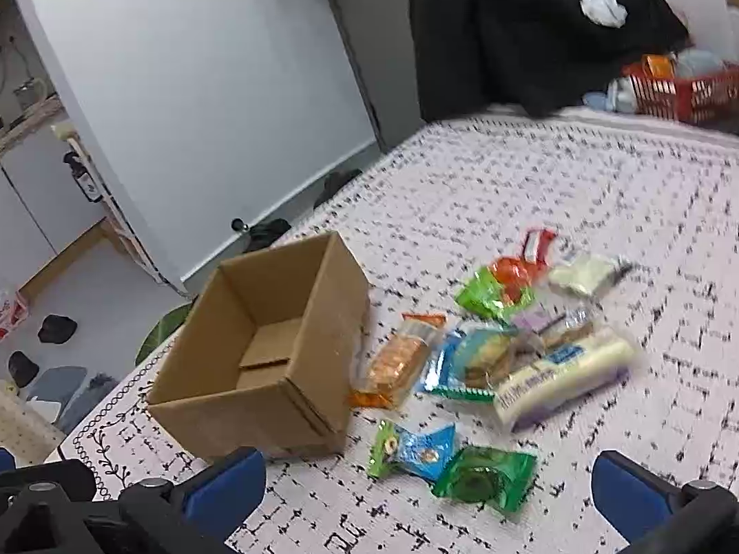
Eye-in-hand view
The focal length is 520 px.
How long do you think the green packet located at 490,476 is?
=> about 5.7 cm
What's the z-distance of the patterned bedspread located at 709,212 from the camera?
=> about 47.3 cm
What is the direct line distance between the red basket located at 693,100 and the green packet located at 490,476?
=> about 60.4 cm
